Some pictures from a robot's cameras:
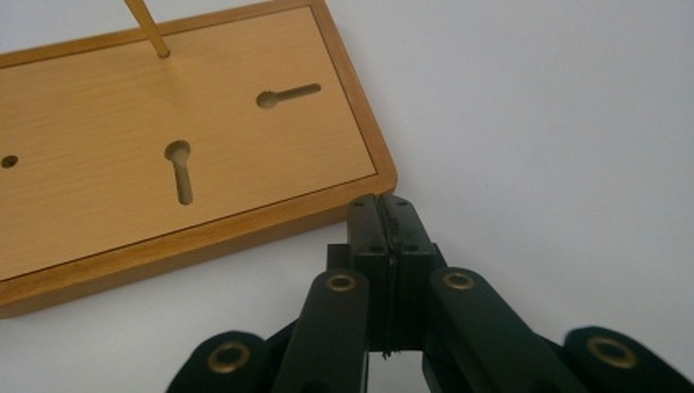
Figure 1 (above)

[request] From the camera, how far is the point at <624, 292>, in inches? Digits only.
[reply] 6.4
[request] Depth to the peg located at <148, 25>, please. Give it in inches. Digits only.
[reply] 6.4
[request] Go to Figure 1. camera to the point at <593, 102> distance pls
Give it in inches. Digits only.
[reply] 8.1
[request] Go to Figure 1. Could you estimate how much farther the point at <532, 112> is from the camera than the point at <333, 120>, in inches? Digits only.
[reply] 1.3
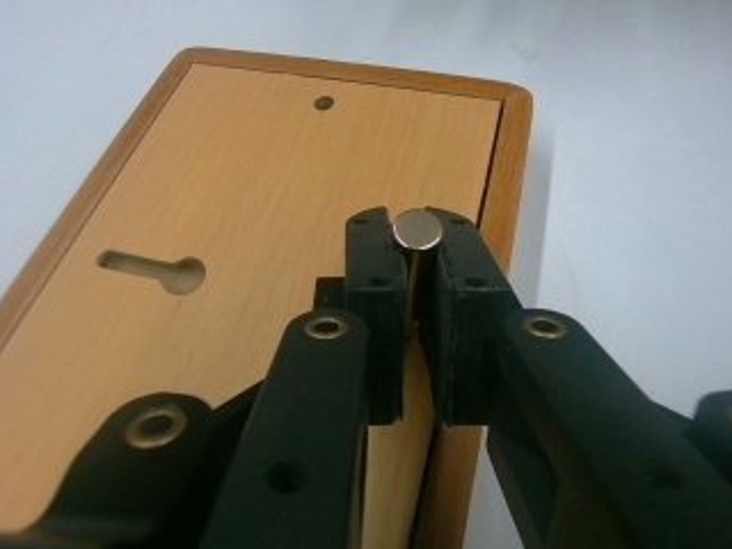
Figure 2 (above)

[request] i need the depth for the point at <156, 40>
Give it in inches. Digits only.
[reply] 8.6
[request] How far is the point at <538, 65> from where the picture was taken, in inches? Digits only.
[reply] 7.5
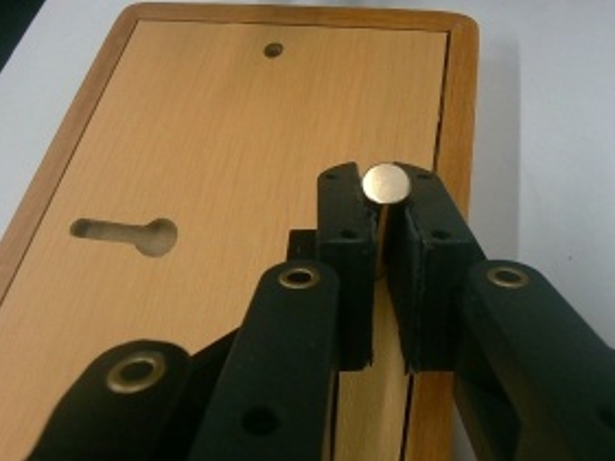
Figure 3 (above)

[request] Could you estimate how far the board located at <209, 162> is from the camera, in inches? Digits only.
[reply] 5.1
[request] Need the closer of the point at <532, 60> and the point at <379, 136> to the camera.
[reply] point at <379, 136>
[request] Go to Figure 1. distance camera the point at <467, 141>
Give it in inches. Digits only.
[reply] 7.5
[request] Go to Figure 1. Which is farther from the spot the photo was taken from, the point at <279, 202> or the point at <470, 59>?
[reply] point at <470, 59>
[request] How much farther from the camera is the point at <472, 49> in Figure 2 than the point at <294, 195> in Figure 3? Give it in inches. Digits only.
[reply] 3.1
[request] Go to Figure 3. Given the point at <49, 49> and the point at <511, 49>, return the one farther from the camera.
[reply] point at <49, 49>
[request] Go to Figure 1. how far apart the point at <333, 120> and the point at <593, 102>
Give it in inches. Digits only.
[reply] 6.1
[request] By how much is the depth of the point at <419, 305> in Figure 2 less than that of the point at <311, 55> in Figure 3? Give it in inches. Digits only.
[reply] 1.8
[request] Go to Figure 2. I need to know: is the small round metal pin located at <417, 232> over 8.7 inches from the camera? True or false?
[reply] false
